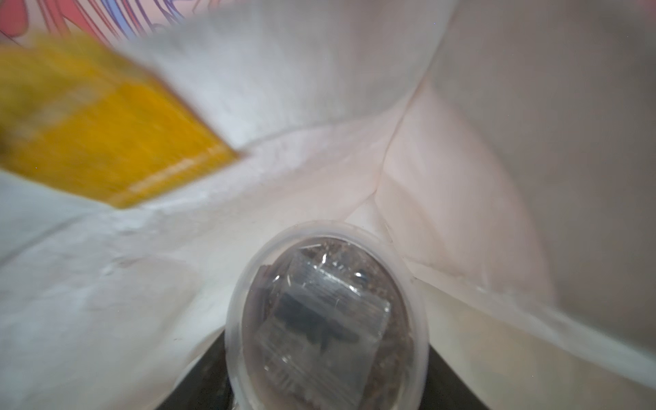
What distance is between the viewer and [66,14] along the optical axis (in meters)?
0.351

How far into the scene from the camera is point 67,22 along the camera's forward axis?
0.357 metres

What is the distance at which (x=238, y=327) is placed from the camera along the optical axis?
0.090m

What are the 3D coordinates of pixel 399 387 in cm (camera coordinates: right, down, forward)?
(2.8, 5.7, 7.7)

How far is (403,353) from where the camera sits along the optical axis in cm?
8.1

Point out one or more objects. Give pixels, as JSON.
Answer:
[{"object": "small clear lidded seed jar", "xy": [327, 312]}]

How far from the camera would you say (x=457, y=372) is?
177 millimetres

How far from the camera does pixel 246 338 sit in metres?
0.088

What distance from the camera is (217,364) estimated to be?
0.236 feet

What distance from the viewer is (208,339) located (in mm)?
178
